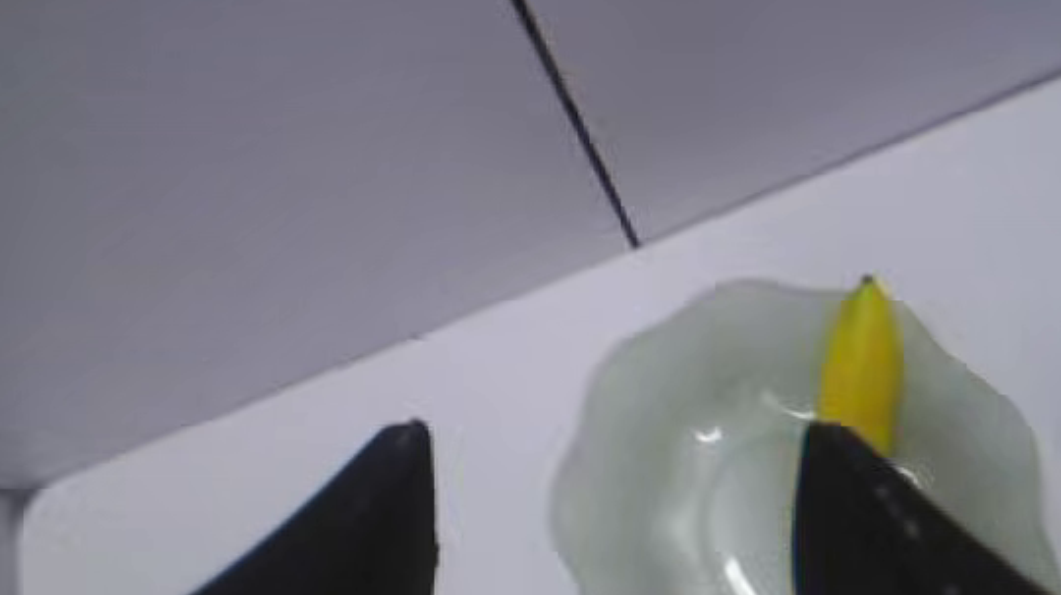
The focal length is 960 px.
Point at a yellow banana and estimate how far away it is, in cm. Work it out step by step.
Pixel: (861, 372)
Endpoints: (823, 360), (903, 368)
Size in the image = sqrt((903 - 823)^2 + (368 - 360)^2) = 80 px
Real size: about 3.4 cm
Depth = focal length * real size / size in the image = 960 * 3.4 / 80 = 40.8 cm
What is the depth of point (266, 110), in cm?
35.9
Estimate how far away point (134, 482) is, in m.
0.54
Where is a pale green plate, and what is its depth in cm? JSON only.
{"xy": [639, 525], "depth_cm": 47.0}
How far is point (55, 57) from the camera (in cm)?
30.5
